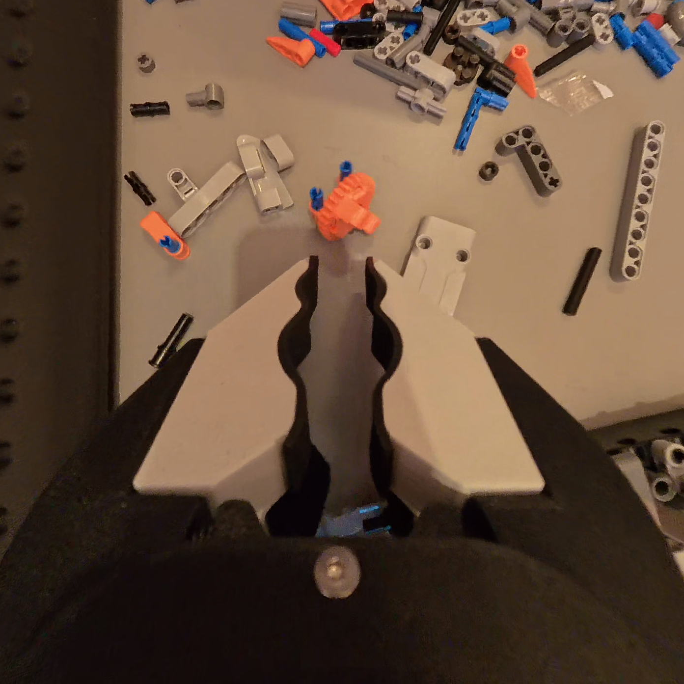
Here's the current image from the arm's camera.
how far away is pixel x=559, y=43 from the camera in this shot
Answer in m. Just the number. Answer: 0.166
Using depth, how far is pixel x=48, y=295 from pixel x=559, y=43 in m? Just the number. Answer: 0.242
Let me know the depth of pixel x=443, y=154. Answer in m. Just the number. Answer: 0.168
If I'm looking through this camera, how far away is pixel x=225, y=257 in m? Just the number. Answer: 0.167
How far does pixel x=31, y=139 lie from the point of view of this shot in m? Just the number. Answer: 0.147
